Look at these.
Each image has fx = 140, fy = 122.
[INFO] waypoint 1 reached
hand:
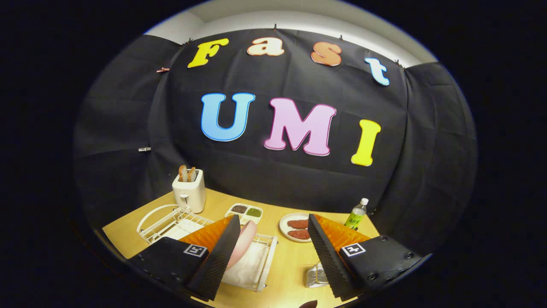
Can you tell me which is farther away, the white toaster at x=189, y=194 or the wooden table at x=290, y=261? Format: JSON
{"answer": "white toaster"}
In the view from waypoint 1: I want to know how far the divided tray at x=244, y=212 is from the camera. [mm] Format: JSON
{"answer_mm": 583}
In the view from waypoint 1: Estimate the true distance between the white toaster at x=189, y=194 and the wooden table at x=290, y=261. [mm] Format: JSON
{"answer_mm": 464}
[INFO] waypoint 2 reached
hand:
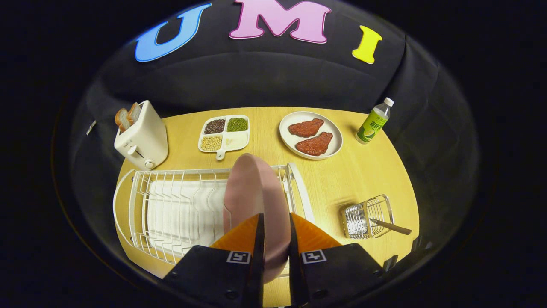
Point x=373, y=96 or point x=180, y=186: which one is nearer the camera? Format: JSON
{"answer": "point x=180, y=186"}
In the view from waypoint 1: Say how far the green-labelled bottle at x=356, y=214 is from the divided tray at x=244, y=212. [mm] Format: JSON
{"answer_mm": 483}
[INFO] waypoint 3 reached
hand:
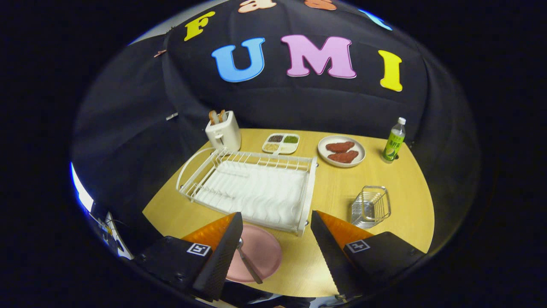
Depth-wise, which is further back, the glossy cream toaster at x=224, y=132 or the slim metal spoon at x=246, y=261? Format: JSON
{"answer": "glossy cream toaster"}
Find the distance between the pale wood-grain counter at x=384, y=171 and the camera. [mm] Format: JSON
{"answer_mm": 422}
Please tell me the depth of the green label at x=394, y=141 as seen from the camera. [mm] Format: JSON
{"answer_mm": 387}
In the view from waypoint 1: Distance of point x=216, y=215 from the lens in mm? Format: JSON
{"answer_mm": 537}
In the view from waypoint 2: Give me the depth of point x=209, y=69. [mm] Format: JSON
{"answer_mm": 357}
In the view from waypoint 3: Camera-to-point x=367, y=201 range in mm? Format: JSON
{"answer_mm": 310}
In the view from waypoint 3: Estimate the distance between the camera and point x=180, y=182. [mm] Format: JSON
{"answer_mm": 502}
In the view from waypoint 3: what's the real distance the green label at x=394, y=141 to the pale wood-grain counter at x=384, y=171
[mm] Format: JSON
{"answer_mm": 138}
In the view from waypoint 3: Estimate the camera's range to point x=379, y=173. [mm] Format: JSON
{"answer_mm": 418}
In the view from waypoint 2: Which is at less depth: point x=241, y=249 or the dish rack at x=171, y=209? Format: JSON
{"answer": "point x=241, y=249"}
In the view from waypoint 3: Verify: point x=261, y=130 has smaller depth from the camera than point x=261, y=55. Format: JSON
{"answer": false}
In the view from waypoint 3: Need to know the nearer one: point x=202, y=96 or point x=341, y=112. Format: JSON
{"answer": "point x=341, y=112"}
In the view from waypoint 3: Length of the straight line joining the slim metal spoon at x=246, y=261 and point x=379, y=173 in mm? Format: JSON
{"answer_mm": 532}
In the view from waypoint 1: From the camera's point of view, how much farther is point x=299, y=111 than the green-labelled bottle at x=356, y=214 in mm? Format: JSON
{"answer_mm": 219}
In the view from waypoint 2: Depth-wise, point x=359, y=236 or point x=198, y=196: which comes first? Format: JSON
{"answer": "point x=359, y=236"}
